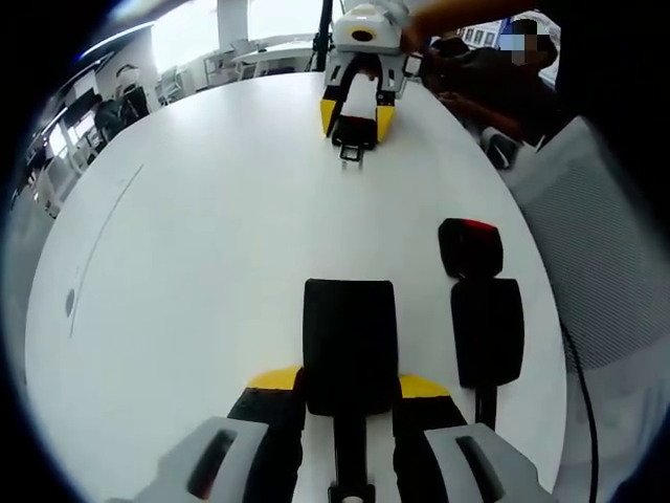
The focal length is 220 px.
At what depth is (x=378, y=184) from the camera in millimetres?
201

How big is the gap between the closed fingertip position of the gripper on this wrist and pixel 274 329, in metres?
0.056

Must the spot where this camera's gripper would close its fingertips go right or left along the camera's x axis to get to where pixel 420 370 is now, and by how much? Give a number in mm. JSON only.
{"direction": "right", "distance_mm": 45}

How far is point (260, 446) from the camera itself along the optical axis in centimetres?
4.5

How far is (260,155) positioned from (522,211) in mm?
347

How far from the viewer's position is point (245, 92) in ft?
1.137

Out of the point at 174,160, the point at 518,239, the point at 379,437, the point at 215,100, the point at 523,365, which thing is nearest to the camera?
the point at 379,437

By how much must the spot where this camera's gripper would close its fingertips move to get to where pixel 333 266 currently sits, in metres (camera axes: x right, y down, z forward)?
(-0.012, -0.060, 0.042)

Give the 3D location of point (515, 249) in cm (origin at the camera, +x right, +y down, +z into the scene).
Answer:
(17.7, -2.0, 18.2)

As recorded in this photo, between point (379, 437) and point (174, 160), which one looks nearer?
point (379, 437)

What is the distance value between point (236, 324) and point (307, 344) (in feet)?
0.206

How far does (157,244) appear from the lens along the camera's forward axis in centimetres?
15.6

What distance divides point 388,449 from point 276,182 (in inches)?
9.19

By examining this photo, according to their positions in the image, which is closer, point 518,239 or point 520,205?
point 518,239

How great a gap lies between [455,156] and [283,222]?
0.243 meters

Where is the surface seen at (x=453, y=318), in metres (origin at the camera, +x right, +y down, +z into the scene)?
(0.074, 0.033, 0.137)

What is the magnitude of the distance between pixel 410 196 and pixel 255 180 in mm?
152

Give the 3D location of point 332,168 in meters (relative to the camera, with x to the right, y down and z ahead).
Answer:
(-0.013, -0.102, 0.209)

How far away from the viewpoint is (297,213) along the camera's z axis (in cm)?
17.8

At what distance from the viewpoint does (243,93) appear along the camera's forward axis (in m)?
0.344

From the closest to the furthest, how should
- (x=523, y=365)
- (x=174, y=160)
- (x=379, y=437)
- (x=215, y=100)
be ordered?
(x=379, y=437)
(x=523, y=365)
(x=174, y=160)
(x=215, y=100)

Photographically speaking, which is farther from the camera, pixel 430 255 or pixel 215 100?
pixel 215 100

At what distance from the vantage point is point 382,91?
198mm

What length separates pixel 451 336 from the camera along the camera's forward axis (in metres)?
0.139

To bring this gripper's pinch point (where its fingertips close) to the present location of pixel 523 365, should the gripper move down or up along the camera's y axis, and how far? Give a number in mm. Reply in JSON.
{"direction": "down", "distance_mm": 22}

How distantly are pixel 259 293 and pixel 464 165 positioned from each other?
0.282 m

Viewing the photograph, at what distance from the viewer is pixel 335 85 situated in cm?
20.3
